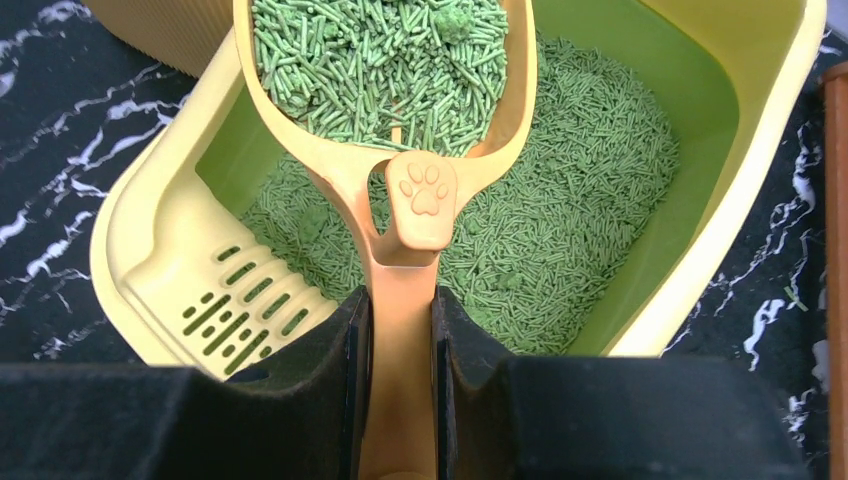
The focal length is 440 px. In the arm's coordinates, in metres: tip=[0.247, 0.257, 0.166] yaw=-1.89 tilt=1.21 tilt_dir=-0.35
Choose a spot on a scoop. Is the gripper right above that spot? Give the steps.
Scoop: at (434, 182)
Spot straight below the gripper: (402, 295)
Gap right in the image ≈ 0.007 m
Gap up in the image ≈ 0.021 m
Image right, in the arm's axes = (cos(yaw), sin(yaw)) = (cos(-1.89), sin(-1.89)) = (-0.314, -0.949)
Image up, in the arm's axes = (-sin(yaw), cos(yaw)) = (0.949, -0.314)
Move = gap right * image right + gap up * image up = 0.007 * (-0.314, -0.949) + 0.021 * (0.949, -0.314) = (0.018, -0.013) m
Target = tip + move = (0.247, 0.257) + (0.018, -0.013) = (0.265, 0.244) m
Distance to move = sqrt(0.018^2 + (-0.013)^2) = 0.022 m
Lined up (within 0.02 m)? 0.022 >= 0.02, so no
